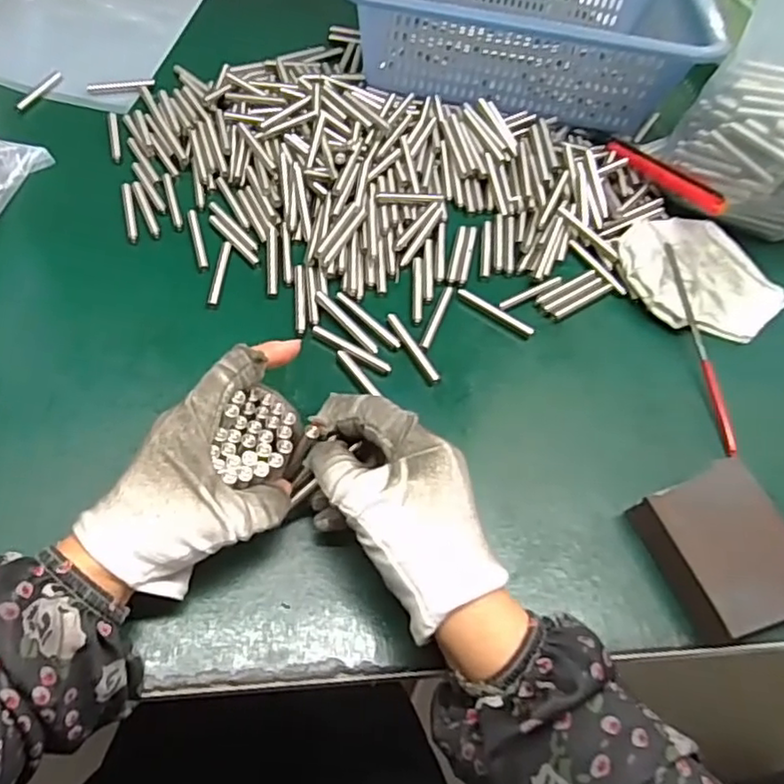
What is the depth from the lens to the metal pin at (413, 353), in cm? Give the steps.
Edge pixels: (388, 313), (436, 383)
Physical size across the line of sight ≈ 5.6 cm
Apparent size = √((436 − 388)² + (383 − 313)²) = 85 px
Focal length ≈ 630 px
Depth = focal length × physical size ÷ apparent size = 630 × 5.6 ÷ 85 = 41.5 cm
